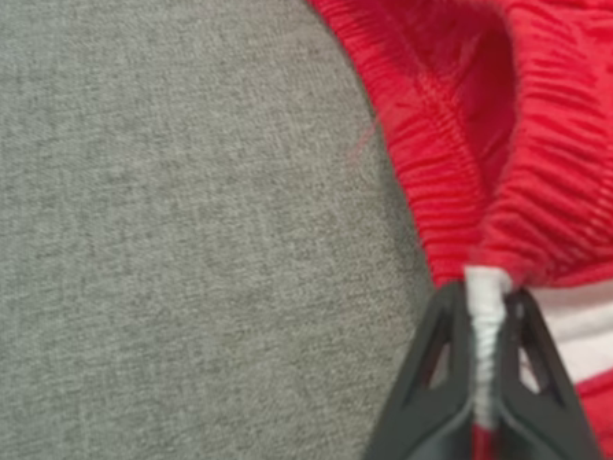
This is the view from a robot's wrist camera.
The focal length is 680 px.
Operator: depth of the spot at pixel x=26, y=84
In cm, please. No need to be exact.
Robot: 19 cm from the camera.
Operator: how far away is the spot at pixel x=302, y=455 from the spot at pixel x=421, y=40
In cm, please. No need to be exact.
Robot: Somewhere around 11 cm.
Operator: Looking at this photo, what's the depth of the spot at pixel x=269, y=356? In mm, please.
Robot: Maybe 142 mm.
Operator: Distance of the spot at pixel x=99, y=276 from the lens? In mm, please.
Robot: Looks like 154 mm.
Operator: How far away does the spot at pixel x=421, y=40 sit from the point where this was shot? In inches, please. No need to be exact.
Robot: 7 in, roughly.
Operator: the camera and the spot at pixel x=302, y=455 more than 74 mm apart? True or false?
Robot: True.
